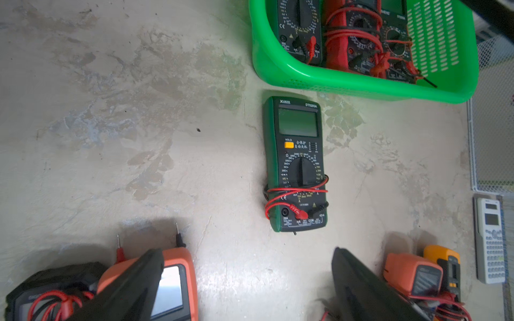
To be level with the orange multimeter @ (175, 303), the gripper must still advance 3.0 cm.
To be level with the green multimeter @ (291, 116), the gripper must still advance 17.9 cm.
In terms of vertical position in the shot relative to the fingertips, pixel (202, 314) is further down.
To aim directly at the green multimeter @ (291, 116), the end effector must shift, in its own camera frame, up.
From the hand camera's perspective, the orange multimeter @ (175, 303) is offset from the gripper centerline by 10.4 cm down.
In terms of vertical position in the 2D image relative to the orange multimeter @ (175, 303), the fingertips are further up.
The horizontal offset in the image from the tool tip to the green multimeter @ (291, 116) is 5.7 cm to the right.
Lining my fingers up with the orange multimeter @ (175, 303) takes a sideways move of 7.0 cm to the left.
